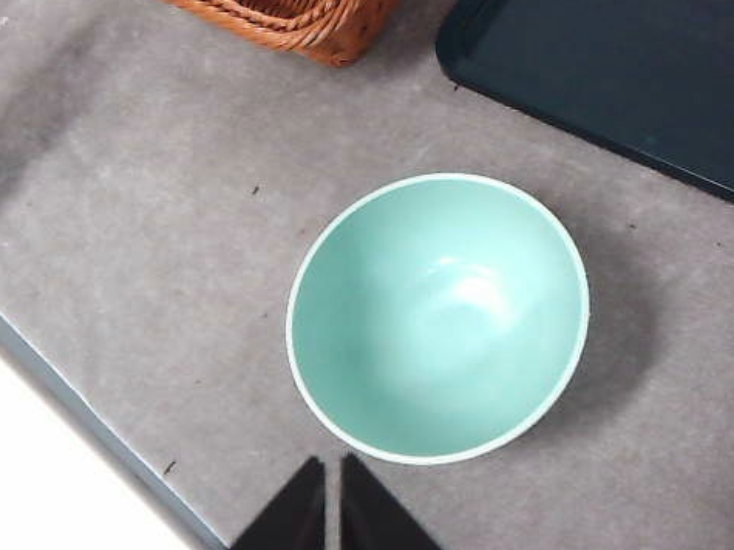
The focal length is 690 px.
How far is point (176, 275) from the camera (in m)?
0.397
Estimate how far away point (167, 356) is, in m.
0.382
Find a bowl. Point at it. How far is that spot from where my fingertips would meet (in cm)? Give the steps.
Where the fingertips would meet: pixel (334, 478), depth ~ 12.3 cm
Bowl: pixel (438, 317), depth ~ 32.7 cm
Ahead = object depth - fingertip depth = 32.7 - 12.3 = 20.4 cm
Right of the fingertips ~ 5.0 cm
Down from the fingertips ~ -2.7 cm
Distance = sqrt(ahead**2 + right**2 + down**2) = sqrt(20.4**2 + 5.0**2 + (-2.7)**2) = 21.2 cm
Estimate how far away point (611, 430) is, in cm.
28.5
